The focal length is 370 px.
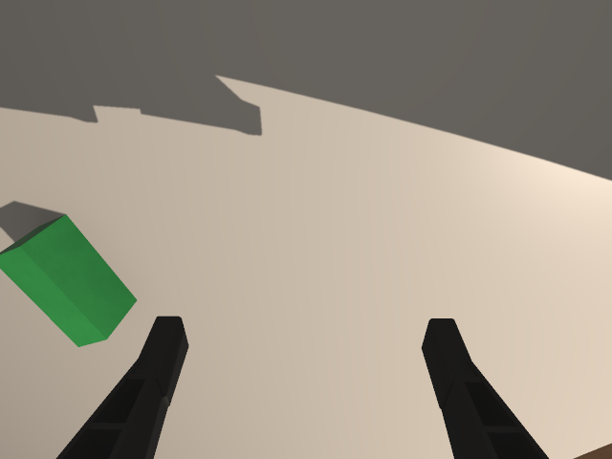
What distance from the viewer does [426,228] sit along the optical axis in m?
0.27

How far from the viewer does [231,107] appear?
24.1 centimetres

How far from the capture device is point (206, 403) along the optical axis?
417mm

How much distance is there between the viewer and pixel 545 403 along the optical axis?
1.124 ft

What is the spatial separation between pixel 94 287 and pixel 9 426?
0.38m

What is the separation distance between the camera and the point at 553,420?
0.35 metres

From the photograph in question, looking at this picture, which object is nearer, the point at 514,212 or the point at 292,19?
the point at 292,19

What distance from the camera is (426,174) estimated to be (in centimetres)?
24.6

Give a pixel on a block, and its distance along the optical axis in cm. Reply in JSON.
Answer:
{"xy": [68, 281], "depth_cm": 29.0}

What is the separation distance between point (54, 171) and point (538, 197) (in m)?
0.35

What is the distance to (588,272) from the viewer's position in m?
0.27

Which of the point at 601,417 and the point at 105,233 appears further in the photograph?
the point at 601,417

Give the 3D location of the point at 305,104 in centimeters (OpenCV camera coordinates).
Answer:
(0.0, -7.9, 23.4)

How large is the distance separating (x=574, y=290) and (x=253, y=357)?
0.912 feet

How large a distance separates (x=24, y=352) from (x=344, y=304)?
1.208 feet

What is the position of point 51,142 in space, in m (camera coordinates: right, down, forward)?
(-0.187, -0.064, 0.272)

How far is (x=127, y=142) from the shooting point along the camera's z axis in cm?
26.4

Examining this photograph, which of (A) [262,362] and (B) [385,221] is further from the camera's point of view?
(A) [262,362]
